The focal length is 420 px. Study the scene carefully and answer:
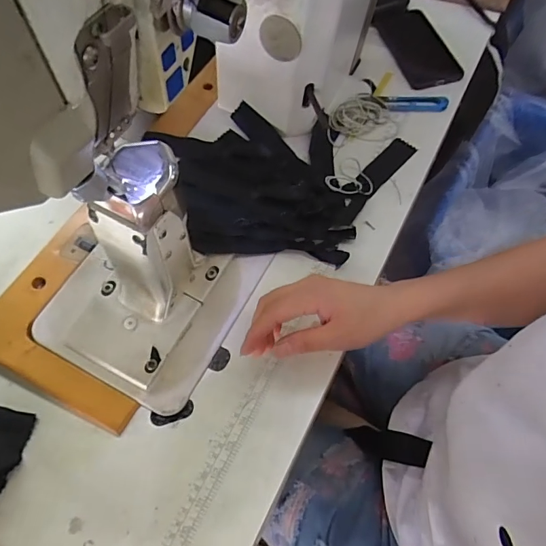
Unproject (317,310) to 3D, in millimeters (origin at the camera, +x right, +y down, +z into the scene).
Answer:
(37, 31, 352)

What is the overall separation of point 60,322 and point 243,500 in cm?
25.0

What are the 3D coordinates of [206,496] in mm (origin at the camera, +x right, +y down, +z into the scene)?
(-59, 196, 372)

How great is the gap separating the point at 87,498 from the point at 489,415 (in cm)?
34.5

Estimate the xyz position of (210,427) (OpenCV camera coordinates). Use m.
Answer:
(-0.059, 0.146, 0.399)

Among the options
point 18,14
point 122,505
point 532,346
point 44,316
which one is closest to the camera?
point 18,14

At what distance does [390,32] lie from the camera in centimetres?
65.4

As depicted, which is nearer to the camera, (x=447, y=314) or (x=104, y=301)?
(x=447, y=314)

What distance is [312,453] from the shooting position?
549 mm

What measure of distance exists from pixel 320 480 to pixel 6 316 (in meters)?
0.406

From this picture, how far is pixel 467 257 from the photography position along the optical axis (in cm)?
65.0

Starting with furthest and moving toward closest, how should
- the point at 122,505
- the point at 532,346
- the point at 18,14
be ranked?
the point at 122,505
the point at 532,346
the point at 18,14

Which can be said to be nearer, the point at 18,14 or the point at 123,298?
the point at 18,14

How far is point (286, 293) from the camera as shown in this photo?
0.361 m

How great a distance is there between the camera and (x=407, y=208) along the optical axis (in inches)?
20.05

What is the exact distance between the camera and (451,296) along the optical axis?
37.6 cm

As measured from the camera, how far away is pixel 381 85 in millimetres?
604

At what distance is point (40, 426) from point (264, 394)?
21.8 centimetres

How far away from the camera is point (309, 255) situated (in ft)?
1.557

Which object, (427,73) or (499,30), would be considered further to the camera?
(499,30)

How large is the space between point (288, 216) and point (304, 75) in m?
0.158

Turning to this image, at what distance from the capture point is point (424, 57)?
60.8cm

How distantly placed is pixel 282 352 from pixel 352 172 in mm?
278
